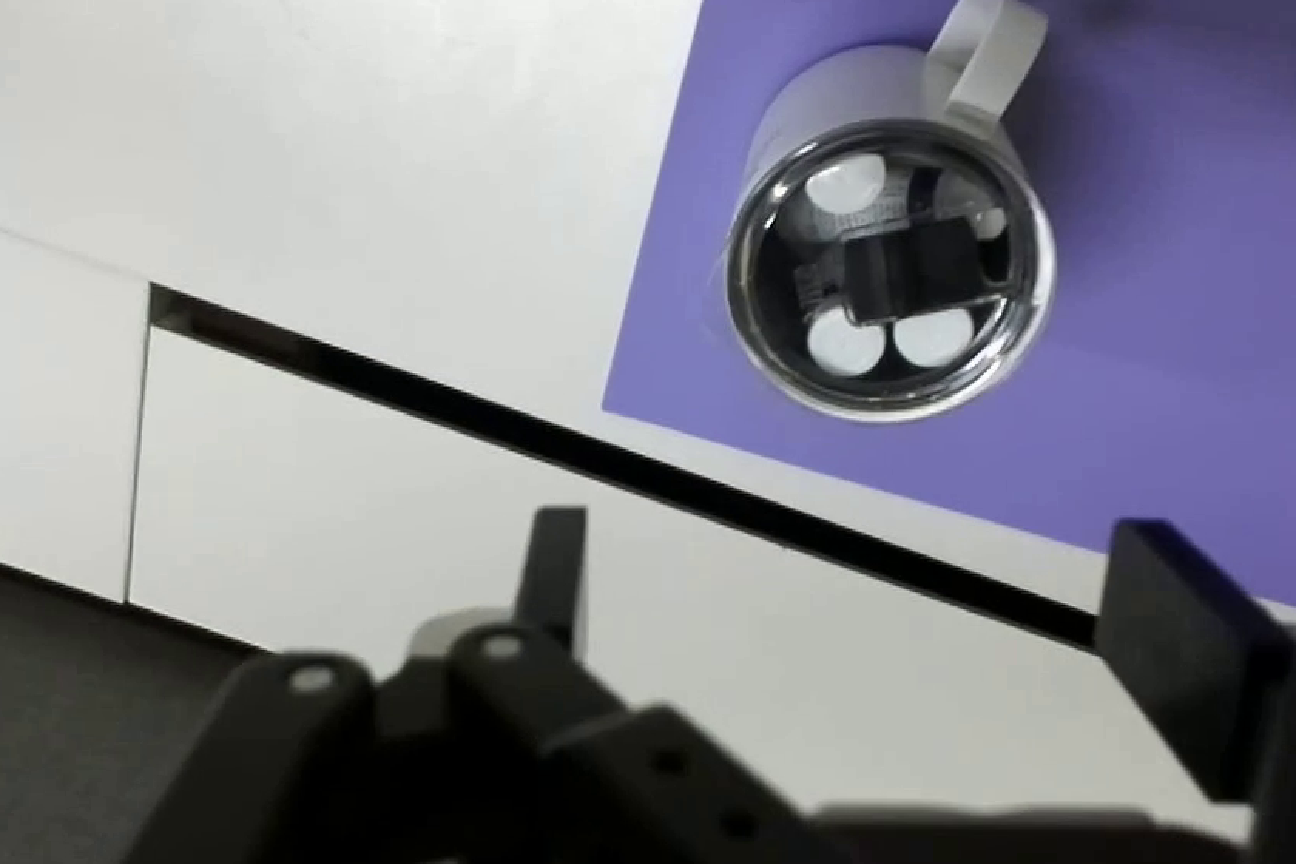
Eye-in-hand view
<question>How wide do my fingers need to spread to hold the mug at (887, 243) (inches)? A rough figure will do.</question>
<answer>3 in</answer>
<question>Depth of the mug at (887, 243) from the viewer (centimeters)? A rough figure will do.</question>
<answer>30 cm</answer>
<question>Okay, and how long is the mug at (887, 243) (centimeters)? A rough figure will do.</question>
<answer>11 cm</answer>
